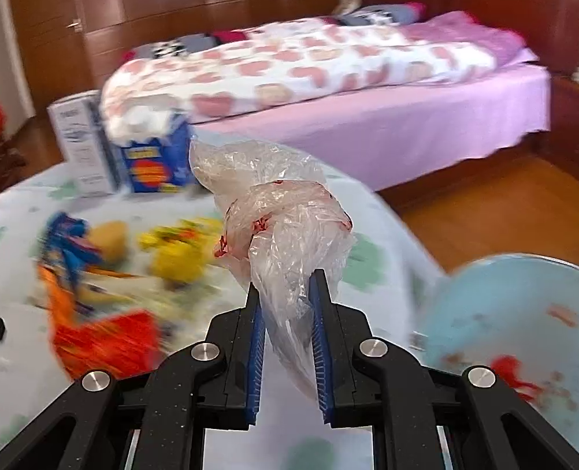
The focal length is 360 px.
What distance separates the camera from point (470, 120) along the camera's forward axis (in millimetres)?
1219

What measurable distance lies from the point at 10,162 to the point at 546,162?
3140mm

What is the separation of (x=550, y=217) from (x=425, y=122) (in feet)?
2.270

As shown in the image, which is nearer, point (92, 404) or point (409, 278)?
point (92, 404)

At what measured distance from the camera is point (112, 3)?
2.436m

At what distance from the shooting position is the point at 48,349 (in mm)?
224

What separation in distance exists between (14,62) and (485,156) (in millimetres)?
4243

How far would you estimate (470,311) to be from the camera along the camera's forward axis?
299mm

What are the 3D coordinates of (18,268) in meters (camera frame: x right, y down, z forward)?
(-0.287, 0.045, 0.300)

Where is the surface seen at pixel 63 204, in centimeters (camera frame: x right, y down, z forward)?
(-29.4, -3.2, 39.7)

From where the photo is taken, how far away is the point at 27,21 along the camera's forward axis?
7.938 ft

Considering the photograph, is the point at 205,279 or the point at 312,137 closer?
the point at 205,279

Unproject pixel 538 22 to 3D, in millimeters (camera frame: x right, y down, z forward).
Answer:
(1332, -1062, 1284)

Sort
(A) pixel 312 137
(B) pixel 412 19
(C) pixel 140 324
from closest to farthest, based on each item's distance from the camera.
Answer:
(C) pixel 140 324 → (A) pixel 312 137 → (B) pixel 412 19

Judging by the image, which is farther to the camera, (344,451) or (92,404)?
(344,451)

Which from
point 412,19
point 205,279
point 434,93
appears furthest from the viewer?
point 412,19

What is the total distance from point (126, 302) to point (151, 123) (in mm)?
222

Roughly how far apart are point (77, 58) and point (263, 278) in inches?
155.12

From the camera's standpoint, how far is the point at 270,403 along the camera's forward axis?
0.185m

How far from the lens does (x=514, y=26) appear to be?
1.422m

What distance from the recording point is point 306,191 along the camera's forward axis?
0.140 m

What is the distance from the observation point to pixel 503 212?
124.6cm

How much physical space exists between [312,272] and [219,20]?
352.5 cm
